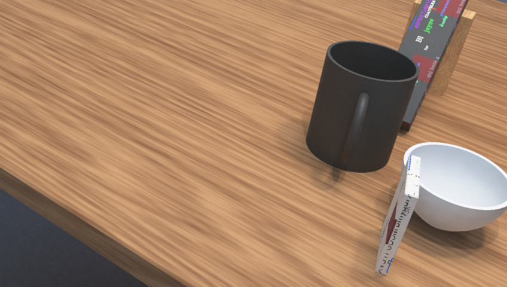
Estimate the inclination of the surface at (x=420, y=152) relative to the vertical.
7°

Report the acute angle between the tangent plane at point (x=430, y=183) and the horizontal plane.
48°

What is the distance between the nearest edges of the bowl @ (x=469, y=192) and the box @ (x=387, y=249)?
0.9 centimeters

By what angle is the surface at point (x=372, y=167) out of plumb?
0°

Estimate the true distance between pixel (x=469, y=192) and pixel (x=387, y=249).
14.2 centimeters

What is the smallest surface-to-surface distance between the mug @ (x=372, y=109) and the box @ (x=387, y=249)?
5.6 centimeters

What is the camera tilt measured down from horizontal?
33°

